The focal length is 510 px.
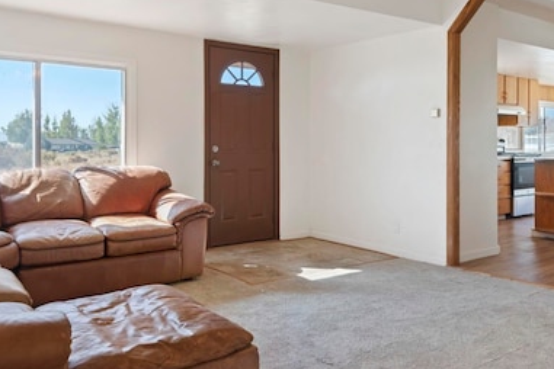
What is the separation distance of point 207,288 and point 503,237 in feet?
13.1

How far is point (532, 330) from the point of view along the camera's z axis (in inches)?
119

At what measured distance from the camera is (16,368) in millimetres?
1377

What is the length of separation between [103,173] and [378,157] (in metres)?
2.73

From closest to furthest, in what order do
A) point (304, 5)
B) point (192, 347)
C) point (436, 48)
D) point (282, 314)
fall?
point (192, 347) < point (282, 314) < point (304, 5) < point (436, 48)

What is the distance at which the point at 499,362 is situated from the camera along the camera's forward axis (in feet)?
8.49

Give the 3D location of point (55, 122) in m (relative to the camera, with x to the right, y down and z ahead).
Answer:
(-2.03, -0.57, 4.68)

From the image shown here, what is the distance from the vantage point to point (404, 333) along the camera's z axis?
9.82 feet

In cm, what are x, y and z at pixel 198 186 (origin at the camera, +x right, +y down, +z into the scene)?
(-84, 2, 546)

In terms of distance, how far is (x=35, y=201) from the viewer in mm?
4054

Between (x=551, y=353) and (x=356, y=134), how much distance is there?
3278 mm

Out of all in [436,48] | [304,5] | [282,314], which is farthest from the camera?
[436,48]

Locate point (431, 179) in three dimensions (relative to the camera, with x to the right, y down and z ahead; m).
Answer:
(1.45, -0.05, 4.81)

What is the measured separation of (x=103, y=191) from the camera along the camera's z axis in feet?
14.4

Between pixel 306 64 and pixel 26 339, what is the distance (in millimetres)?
5225

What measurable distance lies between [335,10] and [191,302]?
2.90m

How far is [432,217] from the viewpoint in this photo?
481 cm

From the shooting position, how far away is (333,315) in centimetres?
330

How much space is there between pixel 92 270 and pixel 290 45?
344 centimetres

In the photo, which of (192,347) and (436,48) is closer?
(192,347)

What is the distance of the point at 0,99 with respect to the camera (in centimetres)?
441
